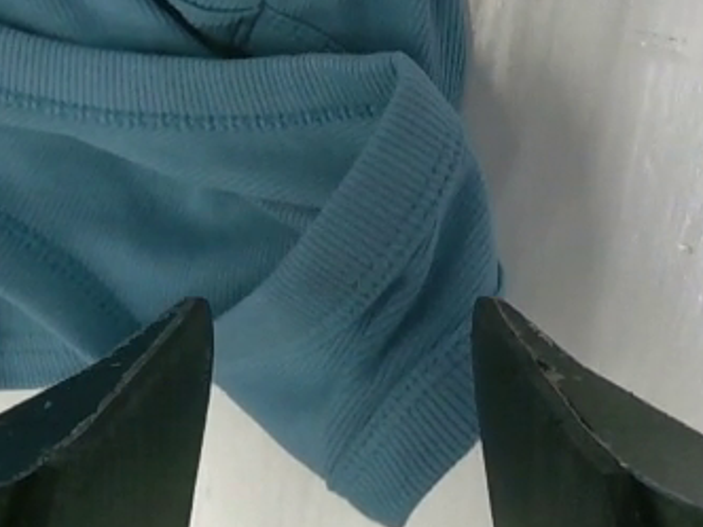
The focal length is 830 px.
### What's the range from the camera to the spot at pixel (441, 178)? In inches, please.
Approx. 6.3 inches.

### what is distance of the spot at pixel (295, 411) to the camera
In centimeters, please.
Approx. 18.3 centimeters.

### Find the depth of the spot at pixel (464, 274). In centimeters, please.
Approx. 16.7 centimeters.

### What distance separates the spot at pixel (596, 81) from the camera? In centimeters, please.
Approx. 18.2 centimeters.

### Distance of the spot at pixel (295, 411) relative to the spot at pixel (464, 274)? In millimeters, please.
Approx. 49 millimeters.

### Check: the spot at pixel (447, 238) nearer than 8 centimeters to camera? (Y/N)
N.

